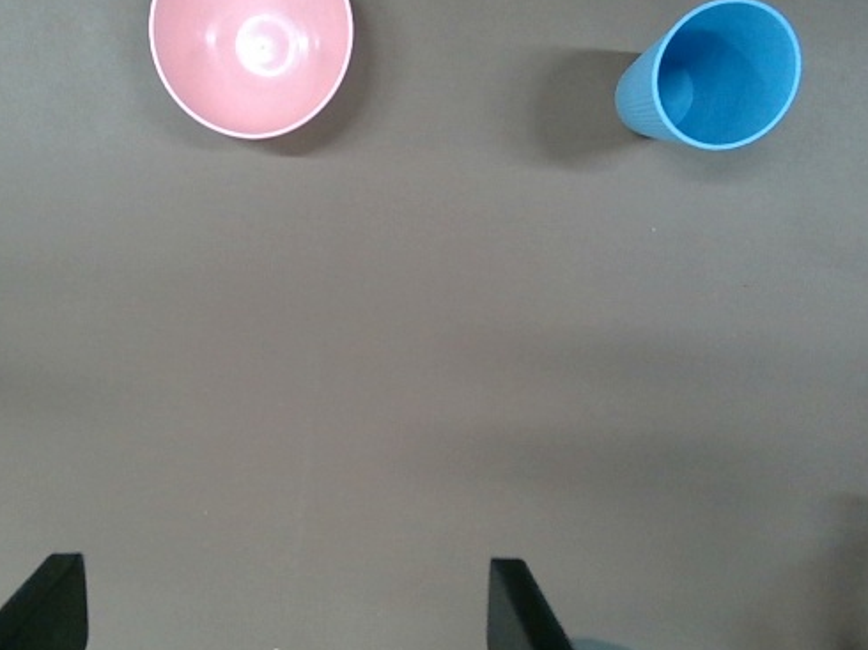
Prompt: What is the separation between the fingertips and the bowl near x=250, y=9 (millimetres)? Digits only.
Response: 430

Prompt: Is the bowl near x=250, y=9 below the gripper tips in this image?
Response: no

